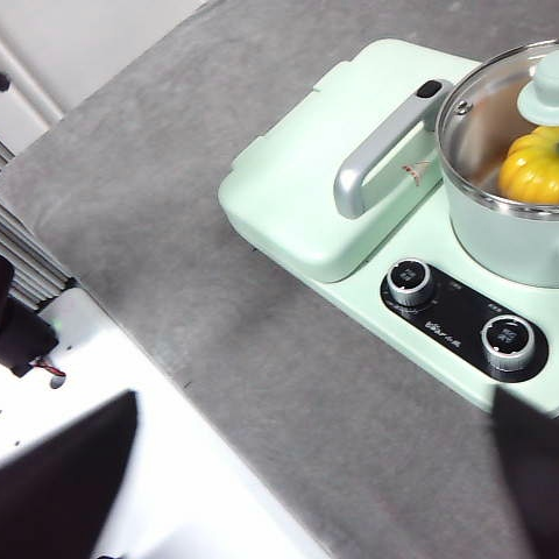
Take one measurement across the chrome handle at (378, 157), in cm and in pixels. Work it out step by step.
True span ≈ 13.3 cm
Endpoints: (337, 206), (444, 80)
Span in pixels = √((444 - 337)² + (206 - 80)²) = 165 px
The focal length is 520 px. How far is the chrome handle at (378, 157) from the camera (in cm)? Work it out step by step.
Depth = focal length · true span / span in pixels = 520 · 13.3 / 165 = 41.9 cm
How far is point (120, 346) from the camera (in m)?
0.544
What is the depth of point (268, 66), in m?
0.739
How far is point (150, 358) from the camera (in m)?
0.526
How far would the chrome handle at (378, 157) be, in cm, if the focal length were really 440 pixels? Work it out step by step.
Depth = focal length · true span / span in pixels = 440 · 13.3 / 165 = 35.5 cm
